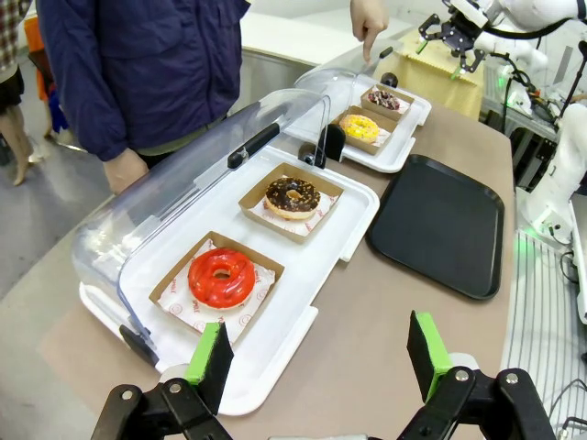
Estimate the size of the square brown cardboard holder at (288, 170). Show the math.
Physical span ≈ 13.6 cm
Opposite edges: (257, 183), (327, 219)
Apparent span = √((327 − 257)² + (219 − 183)²) = 79 px
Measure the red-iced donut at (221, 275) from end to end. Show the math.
Physical span ≈ 9.0 cm
Opposite edges: (188, 278), (254, 278)
Apparent span = 254 − 188 = 66 px
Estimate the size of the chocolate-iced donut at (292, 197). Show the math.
Physical span ≈ 9.0 cm
Opposite edges: (268, 186), (315, 209)
Apparent span = √((315 − 268)² + (209 − 186)²) = 52 px
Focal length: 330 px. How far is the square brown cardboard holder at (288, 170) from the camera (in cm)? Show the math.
Distance = focal length × physical span / apparent span = 330 × 13.6 / 79 = 56.8 cm
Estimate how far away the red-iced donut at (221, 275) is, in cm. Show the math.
Distance = focal length × physical span / apparent span = 330 × 9.0 / 66 = 45.0 cm
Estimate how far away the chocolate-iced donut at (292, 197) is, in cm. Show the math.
Distance = focal length × physical span / apparent span = 330 × 9.0 / 52 = 57.1 cm
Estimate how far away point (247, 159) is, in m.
0.36
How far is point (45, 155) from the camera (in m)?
2.10
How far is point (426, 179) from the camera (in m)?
0.69
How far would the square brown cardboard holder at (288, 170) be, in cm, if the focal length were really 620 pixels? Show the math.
Distance = focal length × physical span / apparent span = 620 × 13.6 / 79 = 106.7 cm
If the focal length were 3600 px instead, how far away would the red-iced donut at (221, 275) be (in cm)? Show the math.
Distance = focal length × physical span / apparent span = 3600 × 9.0 / 66 = 490.9 cm
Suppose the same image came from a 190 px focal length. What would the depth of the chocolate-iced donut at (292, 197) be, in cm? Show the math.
Distance = focal length × physical span / apparent span = 190 × 9.0 / 52 = 32.9 cm
